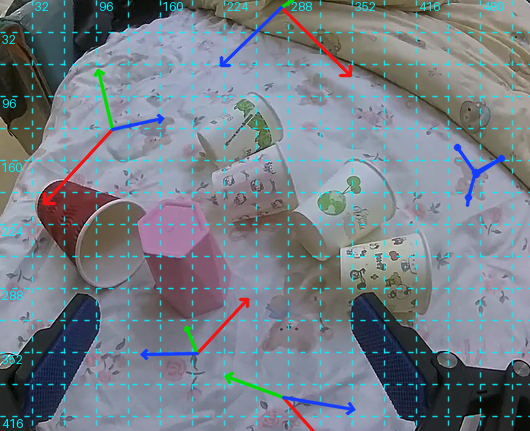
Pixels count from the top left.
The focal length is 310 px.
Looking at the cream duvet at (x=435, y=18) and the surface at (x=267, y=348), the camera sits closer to the surface at (x=267, y=348).
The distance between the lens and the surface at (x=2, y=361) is 5 centimeters.
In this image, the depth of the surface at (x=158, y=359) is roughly 23 centimeters.
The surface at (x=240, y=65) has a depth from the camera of 51 centimeters.
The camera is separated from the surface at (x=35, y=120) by 75 centimeters.
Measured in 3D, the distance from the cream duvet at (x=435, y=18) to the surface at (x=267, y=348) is 72 centimeters.
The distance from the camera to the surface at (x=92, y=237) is 26 centimeters.
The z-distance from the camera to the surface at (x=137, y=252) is 29 centimeters.
